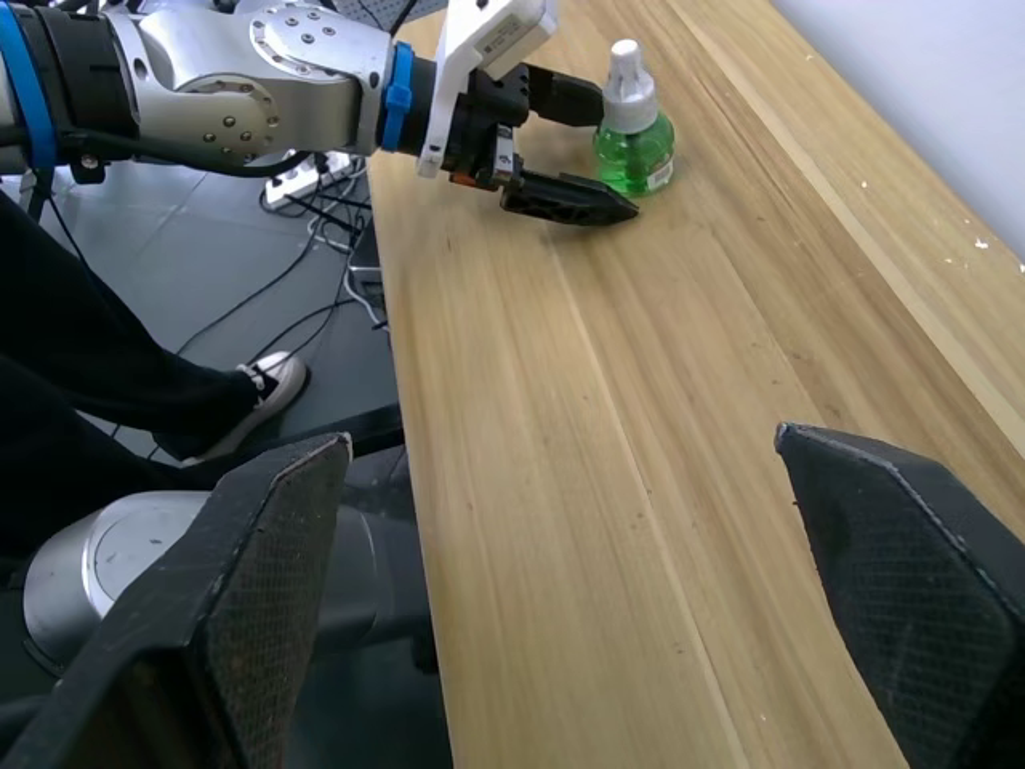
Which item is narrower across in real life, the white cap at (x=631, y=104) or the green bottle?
white cap
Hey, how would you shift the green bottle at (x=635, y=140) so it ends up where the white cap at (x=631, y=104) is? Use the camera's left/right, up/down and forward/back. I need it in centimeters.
0.4 to the left; 1.4 up; 1.3 back
